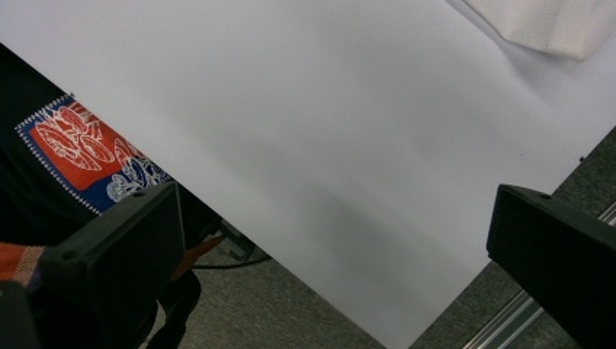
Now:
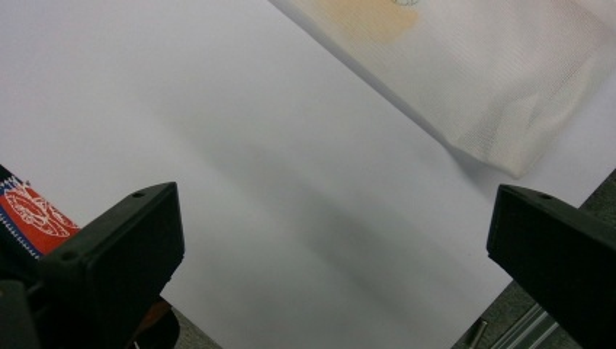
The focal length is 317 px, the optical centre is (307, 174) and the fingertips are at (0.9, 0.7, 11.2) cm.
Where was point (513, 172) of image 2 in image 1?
[578, 55]
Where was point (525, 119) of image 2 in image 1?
[589, 4]
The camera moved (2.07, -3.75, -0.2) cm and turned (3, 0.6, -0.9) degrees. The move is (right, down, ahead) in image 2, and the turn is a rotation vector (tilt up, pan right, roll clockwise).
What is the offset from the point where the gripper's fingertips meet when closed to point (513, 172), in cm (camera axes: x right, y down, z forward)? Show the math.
Match in image 1: (578, 55)
Lens distortion: small
Corrected for the turn = (578, 55) rotated by (-3, -0.6, 0.9) degrees = (569, 79)
Disparity in y = 79 − 172 = -93 px
Pixels from centre = 79 − 174 = -95 px
Depth = (focal length × move down − pixels from centre × move ahead) / disparity = (317 × (-3.75) − (-95) × (-0.2)) / (-93) = (-1188.75 − 19) / (-93) = -1207.75 / (-93) = 13.0 cm
Right of the camera = (x − centre x) × depth / focal length = (513 − 307) × 13.0 / 317 = 8.4 cm
Down from the camera = (y − centre y) × depth / focal length = (172 − 174) × 13.0 / 317 = -0.1 cm
Offset = (right, down, depth) − fingertips = (8.4, -0.1, 13.0) − (0.9, 0.7, 11.2) = (7.5, -0.8, 1.8) cm
Between the fingers? no
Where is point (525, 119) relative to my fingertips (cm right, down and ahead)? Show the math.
Match in image 1: (589, 4)
Lens distortion: small
Corrected for the turn = (589, 4) rotated by (-3, -0.6, 0.9) degrees = (578, 30)
Disparity in y = 30 − 119 = -89 px
Pixels from centre = 30 − 174 = -144 px
Depth = (focal length × move down − pixels from centre × move ahead) / disparity = (317 × (-3.75) − (-144) × (-0.2)) / (-89) = (-1188.75 − 28.8) / (-89) = -1217.55 / (-89) = 13.7 cm
Right of the camera = (x − centre x) × depth / focal length = (525 − 307) × 13.7 / 317 = 9.4 cm
Down from the camera = (y − centre y) × depth / focal length = (119 − 174) × 13.7 / 317 = -2.4 cm
Offset = (right, down, depth) − fingertips = (9.4, -2.4, 13.7) − (0.9, 0.7, 11.2) = (8.5, -3.1, 2.5) cm
Between the fingers? no
